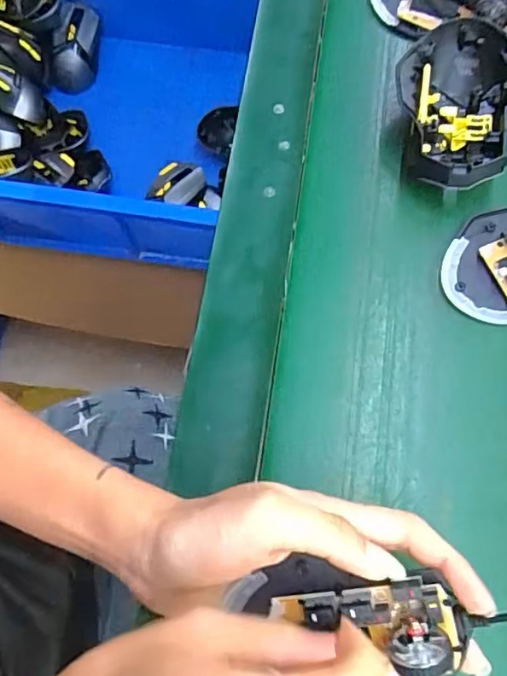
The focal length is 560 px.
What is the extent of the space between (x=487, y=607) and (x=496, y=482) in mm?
93

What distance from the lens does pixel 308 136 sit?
392mm

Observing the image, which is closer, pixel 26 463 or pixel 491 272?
pixel 26 463

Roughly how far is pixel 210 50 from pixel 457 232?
643 mm

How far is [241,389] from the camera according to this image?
331 millimetres

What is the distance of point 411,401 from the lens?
0.326 meters

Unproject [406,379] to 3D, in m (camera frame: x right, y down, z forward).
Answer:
(0.092, 0.025, 0.330)

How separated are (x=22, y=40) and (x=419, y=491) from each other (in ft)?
2.524

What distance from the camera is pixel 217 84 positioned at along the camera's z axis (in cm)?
79.2

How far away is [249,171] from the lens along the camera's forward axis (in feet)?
1.253

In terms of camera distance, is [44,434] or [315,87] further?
[315,87]

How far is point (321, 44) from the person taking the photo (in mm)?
411

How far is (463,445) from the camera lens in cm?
31.8

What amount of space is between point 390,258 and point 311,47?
17.8 cm

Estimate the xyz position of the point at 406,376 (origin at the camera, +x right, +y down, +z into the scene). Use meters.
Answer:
(0.092, 0.023, 0.330)

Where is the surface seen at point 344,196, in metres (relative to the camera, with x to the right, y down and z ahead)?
(0.062, -0.096, 0.376)

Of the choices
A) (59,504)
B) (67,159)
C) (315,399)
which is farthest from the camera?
(67,159)

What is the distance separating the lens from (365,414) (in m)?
0.325

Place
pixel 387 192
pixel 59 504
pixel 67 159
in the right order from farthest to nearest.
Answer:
pixel 67 159
pixel 387 192
pixel 59 504

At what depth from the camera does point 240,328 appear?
0.342 metres

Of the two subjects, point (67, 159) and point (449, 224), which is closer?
point (449, 224)

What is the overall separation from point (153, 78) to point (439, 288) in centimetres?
66.9

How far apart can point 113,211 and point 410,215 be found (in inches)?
14.35
